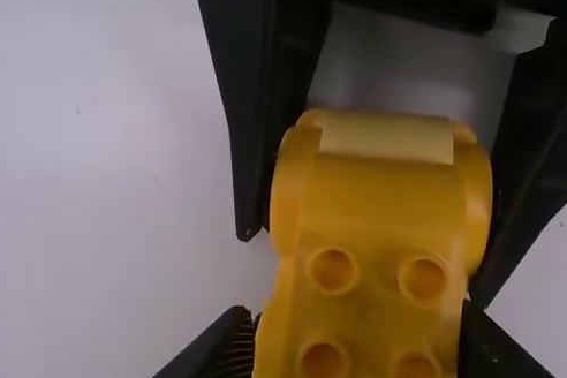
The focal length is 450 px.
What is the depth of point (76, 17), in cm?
15.5
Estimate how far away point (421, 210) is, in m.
0.086
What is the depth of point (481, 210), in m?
0.095
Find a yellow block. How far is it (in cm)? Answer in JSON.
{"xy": [380, 203], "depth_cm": 8.7}
